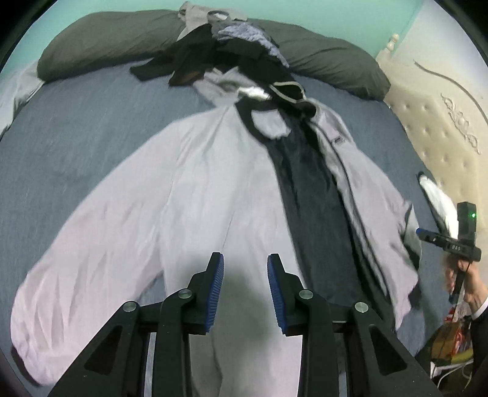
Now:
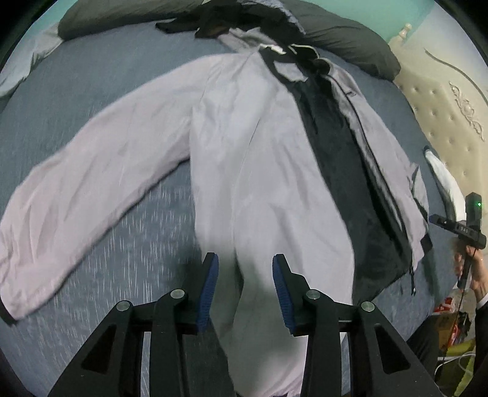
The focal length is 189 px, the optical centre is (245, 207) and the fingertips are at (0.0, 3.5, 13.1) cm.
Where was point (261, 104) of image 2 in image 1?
[237, 185]
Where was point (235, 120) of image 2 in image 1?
[208, 215]
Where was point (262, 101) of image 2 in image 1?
[238, 180]
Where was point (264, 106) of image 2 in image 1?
[240, 186]
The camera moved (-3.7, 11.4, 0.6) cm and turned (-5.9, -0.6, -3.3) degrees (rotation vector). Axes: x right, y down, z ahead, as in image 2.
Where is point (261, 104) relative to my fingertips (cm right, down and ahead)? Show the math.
Match in image 1: (237, 185)
Lens distortion: too large to triangulate
Depth by eye ≈ 28.5 cm
Right of the camera ≈ 2.7 cm
Down from the camera ≈ -17.2 cm
From the fingertips = (right, down, depth) - fingertips = (2.7, -17.2, 28.5) - (0.0, 3.5, 13.1) = (2.7, -20.7, 15.4) cm
Between the fingers? no
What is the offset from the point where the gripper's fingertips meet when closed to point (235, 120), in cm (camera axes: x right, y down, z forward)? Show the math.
Match in image 1: (208, 215)
Lens distortion: too large to triangulate
Depth by eye ≈ 26.9 cm
Right of the camera ≈ -1.5 cm
Down from the camera ≈ -13.3 cm
From the fingertips = (right, down, depth) - fingertips = (-1.5, -13.3, 26.9) - (0.0, 3.5, 13.1) = (-1.5, -16.8, 13.8) cm
Between the fingers? no
